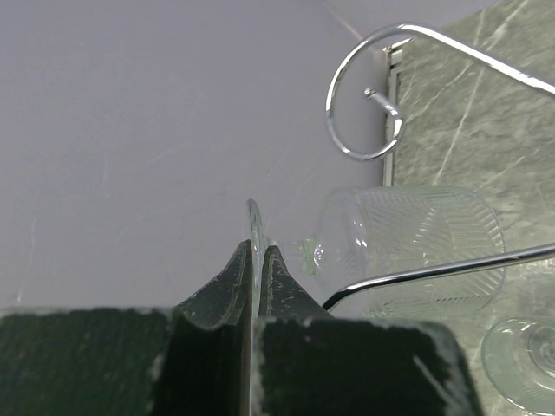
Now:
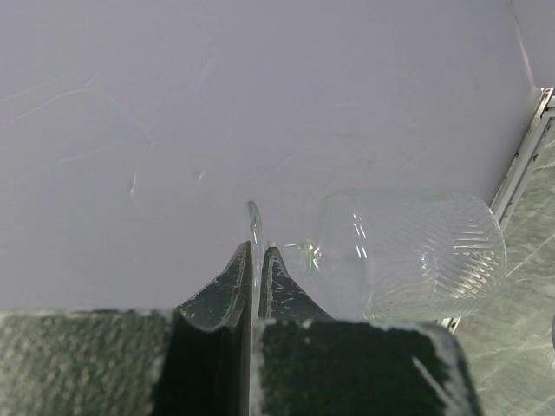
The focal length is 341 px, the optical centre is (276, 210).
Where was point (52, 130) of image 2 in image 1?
out of view
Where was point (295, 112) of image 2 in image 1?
[106, 184]
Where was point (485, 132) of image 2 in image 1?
[341, 110]
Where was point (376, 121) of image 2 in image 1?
[211, 152]
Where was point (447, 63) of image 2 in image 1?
[266, 66]
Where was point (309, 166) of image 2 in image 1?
[150, 228]
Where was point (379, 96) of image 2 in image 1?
[202, 128]
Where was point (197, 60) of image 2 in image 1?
out of view
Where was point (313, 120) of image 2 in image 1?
[132, 182]
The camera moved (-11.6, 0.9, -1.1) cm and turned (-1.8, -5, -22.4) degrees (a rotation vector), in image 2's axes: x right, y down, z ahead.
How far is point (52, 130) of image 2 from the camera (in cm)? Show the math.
Match in image 1: out of view, so can't triangulate
Depth by eye ≈ 21.7 cm
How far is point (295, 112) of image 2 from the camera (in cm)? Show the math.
Match in image 1: (106, 184)
Lens distortion: small
Corrected for the turn = (106, 184) rotated by (1.8, 5, 22.4) degrees = (164, 119)
Shift in x = 164 − 295 = -131 px
Pixels from centre = 164 − 276 = -112 px
Depth = (focal length × move right − pixels from centre × move ahead) / shift = (341 × (-11.6) − (-112) × (-1.1)) / (-131) = (-3955.6 − 123.2) / (-131) = -4078.8 / (-131) = 31.1 cm
